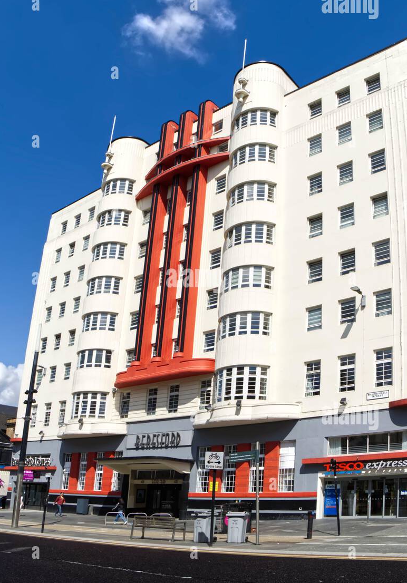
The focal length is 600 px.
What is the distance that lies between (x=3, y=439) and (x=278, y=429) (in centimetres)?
4949

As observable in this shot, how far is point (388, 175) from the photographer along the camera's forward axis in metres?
36.0

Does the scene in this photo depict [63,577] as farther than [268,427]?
No

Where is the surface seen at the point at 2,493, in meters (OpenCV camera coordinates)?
(-21.15, 21.26, 62.71)

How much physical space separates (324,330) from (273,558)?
20742mm

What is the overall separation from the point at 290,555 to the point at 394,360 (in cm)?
1676

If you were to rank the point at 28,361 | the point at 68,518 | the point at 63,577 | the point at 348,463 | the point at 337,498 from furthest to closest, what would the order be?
the point at 28,361 > the point at 68,518 > the point at 348,463 > the point at 337,498 > the point at 63,577

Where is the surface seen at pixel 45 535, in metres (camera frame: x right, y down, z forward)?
(-6.94, 10.69, 26.13)

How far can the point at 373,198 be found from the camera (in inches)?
1441

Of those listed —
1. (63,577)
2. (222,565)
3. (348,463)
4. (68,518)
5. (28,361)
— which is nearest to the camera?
(63,577)

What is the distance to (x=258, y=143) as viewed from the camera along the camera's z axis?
140ft

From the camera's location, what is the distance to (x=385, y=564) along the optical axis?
13.8m

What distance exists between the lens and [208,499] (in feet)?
123

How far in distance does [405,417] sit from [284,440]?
306 inches

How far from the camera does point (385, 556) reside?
15.9 metres

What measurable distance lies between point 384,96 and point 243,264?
1373cm

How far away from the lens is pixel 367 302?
34262mm

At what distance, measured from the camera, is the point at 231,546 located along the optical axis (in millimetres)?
21012

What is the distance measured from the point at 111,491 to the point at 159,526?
67.2 feet

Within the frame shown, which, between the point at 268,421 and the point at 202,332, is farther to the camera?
the point at 202,332

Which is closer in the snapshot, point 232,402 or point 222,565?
point 222,565

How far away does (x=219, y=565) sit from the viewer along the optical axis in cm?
1439

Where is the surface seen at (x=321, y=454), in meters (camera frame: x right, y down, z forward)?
(6.52, 9.03, 33.30)
